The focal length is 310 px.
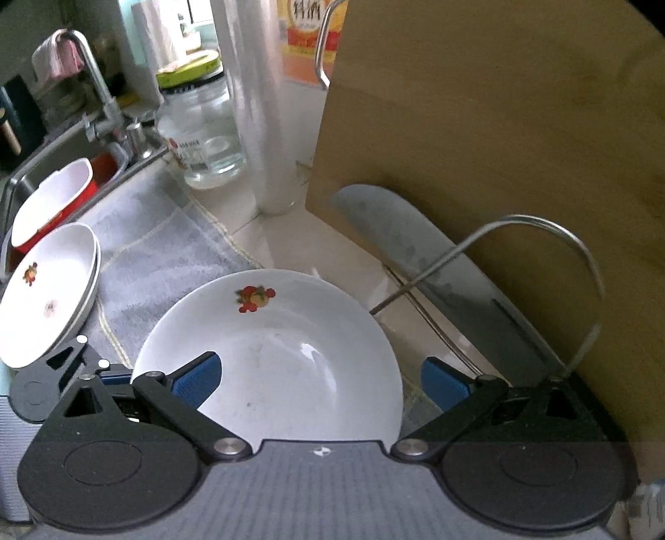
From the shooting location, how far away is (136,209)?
0.33m

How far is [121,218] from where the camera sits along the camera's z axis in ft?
1.07

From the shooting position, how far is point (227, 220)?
1.007 ft

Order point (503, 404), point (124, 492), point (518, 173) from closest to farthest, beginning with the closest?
point (124, 492), point (503, 404), point (518, 173)

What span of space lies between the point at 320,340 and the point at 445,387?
12.1 centimetres

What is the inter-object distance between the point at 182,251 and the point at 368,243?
187 mm

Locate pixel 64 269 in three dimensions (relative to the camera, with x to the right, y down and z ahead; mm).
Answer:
(-318, -19, 285)

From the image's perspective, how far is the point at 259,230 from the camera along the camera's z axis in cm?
29.7

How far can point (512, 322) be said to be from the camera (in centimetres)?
13.6

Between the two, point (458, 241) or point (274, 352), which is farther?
point (274, 352)

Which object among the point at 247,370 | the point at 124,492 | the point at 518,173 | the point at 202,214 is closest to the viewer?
the point at 124,492

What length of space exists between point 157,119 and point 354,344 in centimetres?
32.7

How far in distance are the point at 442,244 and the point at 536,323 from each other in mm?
65

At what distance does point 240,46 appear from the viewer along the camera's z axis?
6.64 inches

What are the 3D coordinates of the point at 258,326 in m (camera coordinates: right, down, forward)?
(-0.048, 0.031, 0.231)

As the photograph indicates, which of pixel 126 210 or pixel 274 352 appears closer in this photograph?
pixel 274 352

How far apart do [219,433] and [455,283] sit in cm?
13.8

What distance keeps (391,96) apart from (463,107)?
4.1cm

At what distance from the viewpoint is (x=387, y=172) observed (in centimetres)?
16.5

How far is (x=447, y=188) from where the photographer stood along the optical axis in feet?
0.47

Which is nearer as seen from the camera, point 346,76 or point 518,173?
point 518,173

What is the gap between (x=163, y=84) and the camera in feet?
0.80

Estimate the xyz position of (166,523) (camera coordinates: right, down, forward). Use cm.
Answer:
(-2.2, 3.4, 3.0)
